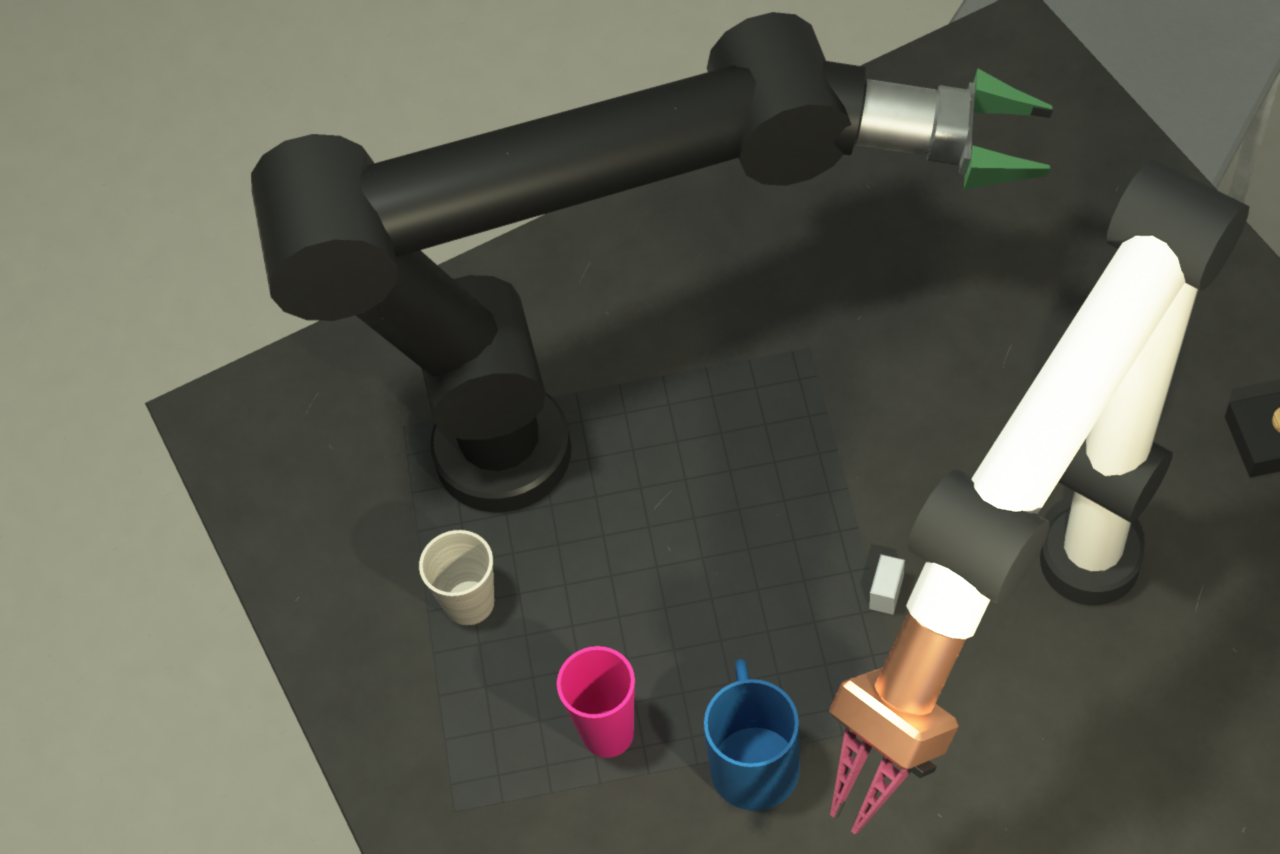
1. The cup at column 599, row 693 — depth, in m? Just the number.
1.78
2. The mug at column 752, row 737: less than 3.7 m from camera?
yes
3. Please tell me the depth of the point at column 950, row 186 as seen from the camera. Use m. Just the number.
2.10
4. Compute the depth of the block at column 887, row 584 in camera coordinates. Use m. Just the number.
1.82
5. Work out how far the mug at column 752, row 737 is from the block at column 887, row 584. Use m. Just the number.
0.19
6. Would you say the point at column 906, row 667 or the point at column 459, row 437 is farther from the camera?
point at column 459, row 437
